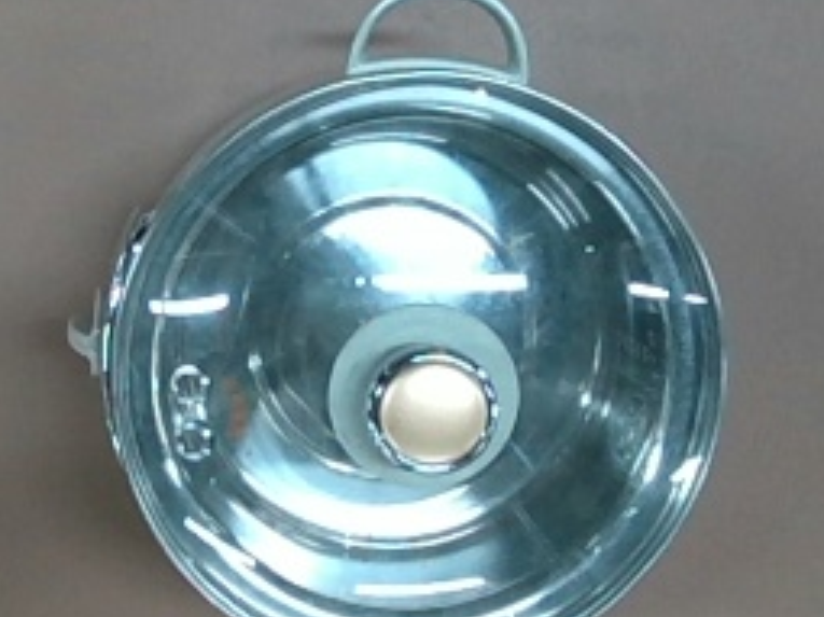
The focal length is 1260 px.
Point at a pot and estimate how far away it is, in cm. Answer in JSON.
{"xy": [402, 340], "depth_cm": 45.3}
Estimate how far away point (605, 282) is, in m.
0.540
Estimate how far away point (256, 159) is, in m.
0.491
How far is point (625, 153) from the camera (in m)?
0.494
